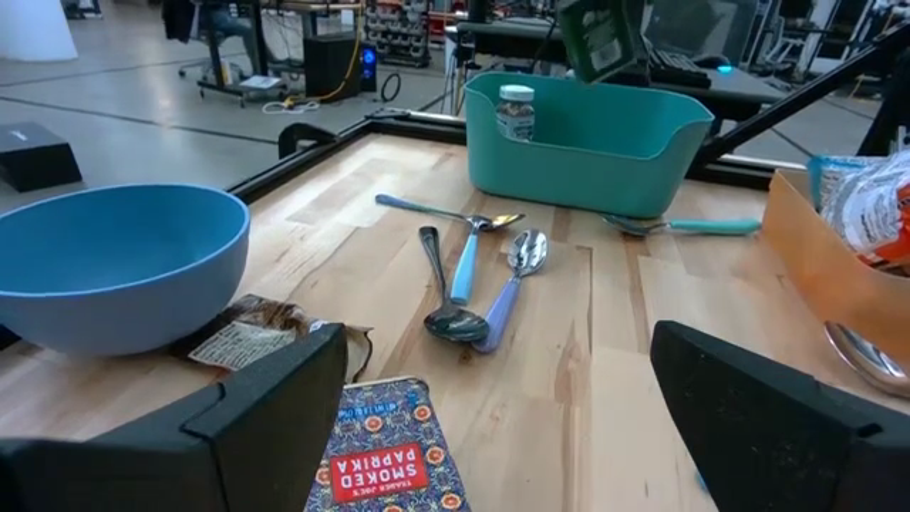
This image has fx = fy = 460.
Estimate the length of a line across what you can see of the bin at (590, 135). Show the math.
Physical size ≈ 23.5 cm
Edges: (465, 130), (692, 159)
Size in pixels = √((692 − 465)² + (159 − 130)²) = 229 px
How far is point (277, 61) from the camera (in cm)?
488.9
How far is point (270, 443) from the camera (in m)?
0.073
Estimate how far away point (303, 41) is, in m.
4.422
